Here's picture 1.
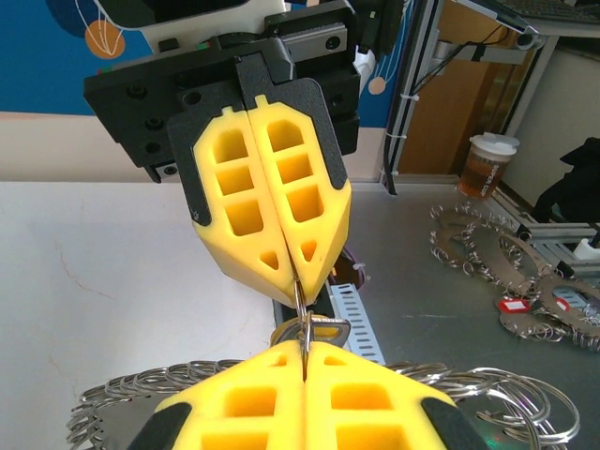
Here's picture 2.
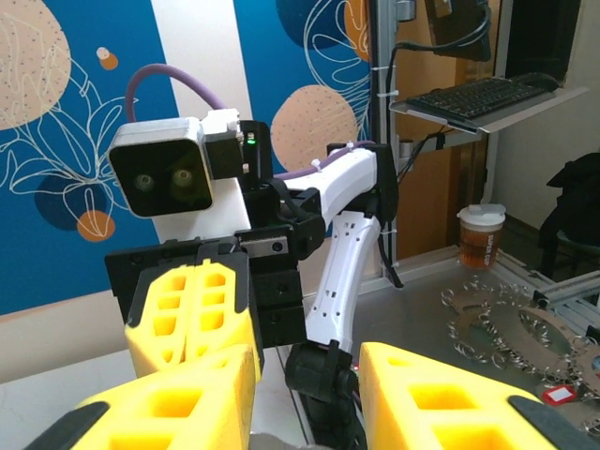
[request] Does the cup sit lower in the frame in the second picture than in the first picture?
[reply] yes
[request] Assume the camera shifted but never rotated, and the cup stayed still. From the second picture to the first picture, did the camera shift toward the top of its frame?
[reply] no
